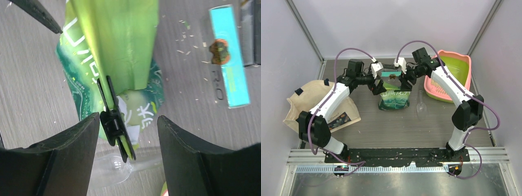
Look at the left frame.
Question: what depth is the spot at pixel 148,39 at
A rough figure will do. Answer in a sentence.
Answer: The spot at pixel 148,39 appears at a camera distance of 0.20 meters.

Question: The spot at pixel 248,71 is how far from the camera? A rough figure will do. Answer in a sentence.
Answer: Relative to the camera, the spot at pixel 248,71 sits at a depth of 0.34 meters.

Question: Estimate the real-world distance between the clip near 115,124 and the spot at pixel 148,39. A rough figure will do. Answer in a sentence.
Answer: The spot at pixel 148,39 lies at a distance from the clip near 115,124 of about 0.11 meters.

Question: The spot at pixel 61,56 and the clip near 115,124: which of them is farther from the lens? Answer in a sentence.
Answer: In terms of distance to the camera, between the spot at pixel 61,56 and the clip near 115,124 the larger belongs to the spot at pixel 61,56.

Question: Say the depth of the spot at pixel 252,89. A rough figure will do. Answer in a sentence.
Answer: Measured from the camera, the spot at pixel 252,89 is 0.34 meters away.

Question: How far does the camera sit from the spot at pixel 106,93? A rough figure will do. Answer in a sentence.
Answer: In camera coordinates, the spot at pixel 106,93 has a depth of 0.16 meters.

Question: What's the camera depth reading for the spot at pixel 0,120? A rough figure will do. Answer in a sentence.
Answer: The range from the camera to the spot at pixel 0,120 is 0.36 meters.

